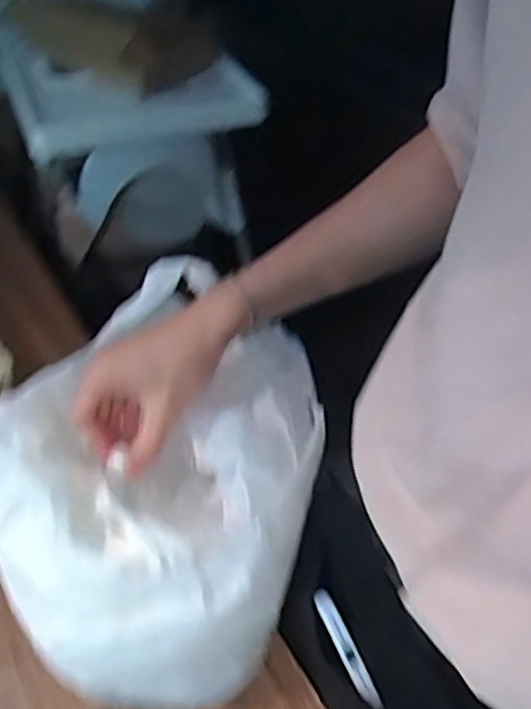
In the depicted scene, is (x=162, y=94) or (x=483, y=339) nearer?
(x=483, y=339)

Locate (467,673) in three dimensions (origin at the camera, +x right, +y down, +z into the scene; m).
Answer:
(0.085, 0.135, 0.278)

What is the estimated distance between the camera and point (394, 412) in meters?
0.313

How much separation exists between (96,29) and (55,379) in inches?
42.25

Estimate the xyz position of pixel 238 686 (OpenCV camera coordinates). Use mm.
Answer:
(-21, 252, 489)

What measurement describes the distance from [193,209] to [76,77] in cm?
36.1

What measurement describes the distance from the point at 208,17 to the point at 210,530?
1.558 metres

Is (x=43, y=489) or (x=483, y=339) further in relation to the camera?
(x=43, y=489)

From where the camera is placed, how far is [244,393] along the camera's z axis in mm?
550

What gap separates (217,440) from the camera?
0.475m

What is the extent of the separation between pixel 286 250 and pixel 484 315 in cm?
23.6

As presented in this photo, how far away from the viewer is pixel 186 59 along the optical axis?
46.23 inches

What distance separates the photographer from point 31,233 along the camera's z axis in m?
1.436

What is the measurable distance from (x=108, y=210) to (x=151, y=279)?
0.693 metres

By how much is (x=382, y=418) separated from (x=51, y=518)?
0.225 metres

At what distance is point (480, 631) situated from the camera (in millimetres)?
268

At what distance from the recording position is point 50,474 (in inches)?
16.60

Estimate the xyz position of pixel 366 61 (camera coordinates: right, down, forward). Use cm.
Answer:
(29.8, -86.3, 187.5)

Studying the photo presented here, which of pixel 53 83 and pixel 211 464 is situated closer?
pixel 211 464

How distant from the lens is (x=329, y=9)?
178.5cm

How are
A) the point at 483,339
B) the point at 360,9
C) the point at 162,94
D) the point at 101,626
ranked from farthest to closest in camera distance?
the point at 360,9 → the point at 162,94 → the point at 101,626 → the point at 483,339

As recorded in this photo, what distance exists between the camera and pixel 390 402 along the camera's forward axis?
0.319 meters

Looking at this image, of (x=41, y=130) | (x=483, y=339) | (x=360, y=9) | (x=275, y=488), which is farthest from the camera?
(x=360, y=9)
